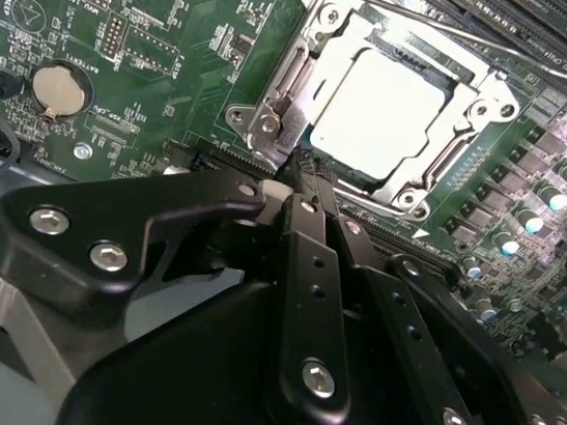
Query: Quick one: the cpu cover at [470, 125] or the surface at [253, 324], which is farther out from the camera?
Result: The cpu cover at [470, 125]
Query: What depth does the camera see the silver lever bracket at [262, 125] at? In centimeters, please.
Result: Roughly 16.3 centimeters
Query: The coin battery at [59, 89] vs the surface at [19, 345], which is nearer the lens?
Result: The surface at [19, 345]
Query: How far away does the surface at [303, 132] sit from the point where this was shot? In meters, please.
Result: Roughly 0.163 meters
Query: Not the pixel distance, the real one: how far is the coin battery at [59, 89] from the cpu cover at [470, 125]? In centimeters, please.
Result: Roughly 16.3 centimeters
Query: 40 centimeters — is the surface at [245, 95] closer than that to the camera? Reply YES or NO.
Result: YES
